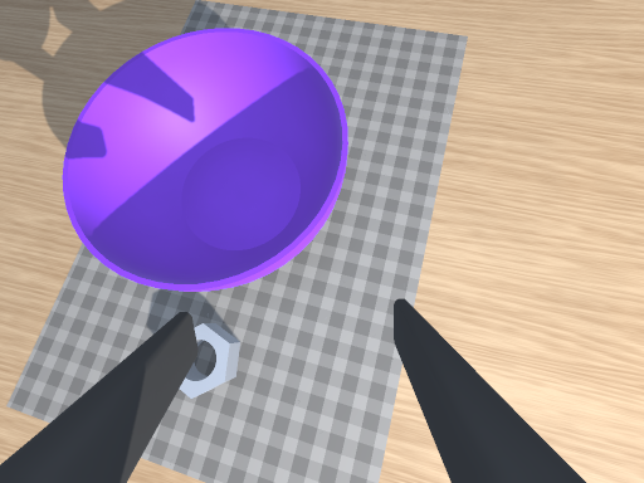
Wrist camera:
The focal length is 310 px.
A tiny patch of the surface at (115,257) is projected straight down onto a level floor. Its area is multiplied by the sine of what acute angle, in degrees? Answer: 7
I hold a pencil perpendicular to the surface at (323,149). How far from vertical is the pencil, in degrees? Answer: 59
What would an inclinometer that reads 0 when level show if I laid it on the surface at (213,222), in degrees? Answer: 0
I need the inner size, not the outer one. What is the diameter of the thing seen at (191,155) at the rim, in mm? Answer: 161
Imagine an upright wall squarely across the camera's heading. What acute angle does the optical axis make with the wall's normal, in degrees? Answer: 74
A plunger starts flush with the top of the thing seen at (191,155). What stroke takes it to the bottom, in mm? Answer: 66
